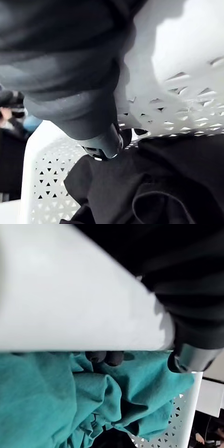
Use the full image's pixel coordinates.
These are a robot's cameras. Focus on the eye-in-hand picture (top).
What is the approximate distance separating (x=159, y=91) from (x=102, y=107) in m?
0.03

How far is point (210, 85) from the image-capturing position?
71 millimetres

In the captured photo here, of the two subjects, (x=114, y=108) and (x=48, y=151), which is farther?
(x=48, y=151)

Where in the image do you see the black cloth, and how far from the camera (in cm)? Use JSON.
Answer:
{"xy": [190, 188], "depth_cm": 10.2}

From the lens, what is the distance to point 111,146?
9.4cm

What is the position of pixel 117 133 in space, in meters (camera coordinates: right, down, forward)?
(0.003, 0.013, 0.094)

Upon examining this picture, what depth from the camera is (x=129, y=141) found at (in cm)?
12.5

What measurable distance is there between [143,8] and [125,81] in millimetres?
31

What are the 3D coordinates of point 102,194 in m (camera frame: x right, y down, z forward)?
(-0.008, 0.069, 0.131)

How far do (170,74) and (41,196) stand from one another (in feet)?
0.69

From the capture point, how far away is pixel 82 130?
0.235ft

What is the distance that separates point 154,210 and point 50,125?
11.2 cm

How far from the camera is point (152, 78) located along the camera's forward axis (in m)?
0.07

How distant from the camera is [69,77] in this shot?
0.05 meters

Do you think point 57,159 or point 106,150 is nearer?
point 106,150

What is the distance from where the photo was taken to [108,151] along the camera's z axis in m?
0.10

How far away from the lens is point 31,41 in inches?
1.69

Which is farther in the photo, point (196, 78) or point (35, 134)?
point (35, 134)
